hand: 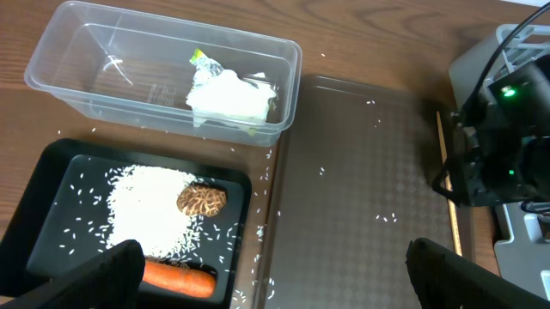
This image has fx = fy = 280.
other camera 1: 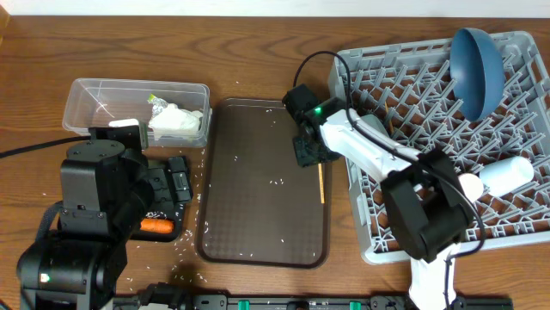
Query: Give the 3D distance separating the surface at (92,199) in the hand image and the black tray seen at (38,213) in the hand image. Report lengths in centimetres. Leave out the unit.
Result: 6.1
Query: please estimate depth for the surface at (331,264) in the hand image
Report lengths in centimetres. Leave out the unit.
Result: 37.8
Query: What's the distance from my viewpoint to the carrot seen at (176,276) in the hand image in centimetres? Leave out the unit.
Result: 33.2
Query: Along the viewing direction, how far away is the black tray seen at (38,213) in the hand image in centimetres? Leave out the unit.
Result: 35.0
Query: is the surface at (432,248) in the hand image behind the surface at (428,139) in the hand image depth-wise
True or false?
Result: false
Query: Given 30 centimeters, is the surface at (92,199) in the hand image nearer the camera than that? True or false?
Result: false
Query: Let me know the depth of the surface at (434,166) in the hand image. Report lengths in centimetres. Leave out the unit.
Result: 43.9
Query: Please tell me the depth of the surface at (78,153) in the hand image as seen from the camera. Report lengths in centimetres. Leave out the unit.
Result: 38.3
